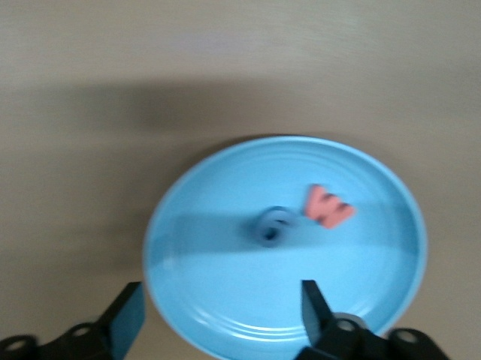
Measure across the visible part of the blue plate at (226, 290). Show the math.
Actual span ~ 19.4 cm
Edge pixels: (147, 285), (418, 207)
Span in pixels = sqrt((418 - 147)**2 + (285 - 207)**2) = 282 px
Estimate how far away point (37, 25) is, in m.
0.17
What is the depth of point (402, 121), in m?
0.19
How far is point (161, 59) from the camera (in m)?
0.18
